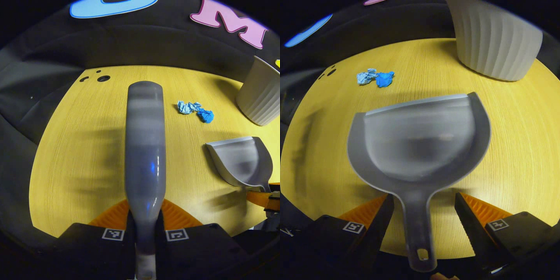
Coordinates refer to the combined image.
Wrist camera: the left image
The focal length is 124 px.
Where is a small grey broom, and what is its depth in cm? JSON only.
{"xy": [145, 144], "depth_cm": 10.7}
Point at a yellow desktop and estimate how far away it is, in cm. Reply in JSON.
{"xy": [80, 156], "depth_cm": 25.3}
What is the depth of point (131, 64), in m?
0.460
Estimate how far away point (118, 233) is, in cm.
6.2
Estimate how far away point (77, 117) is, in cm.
31.1
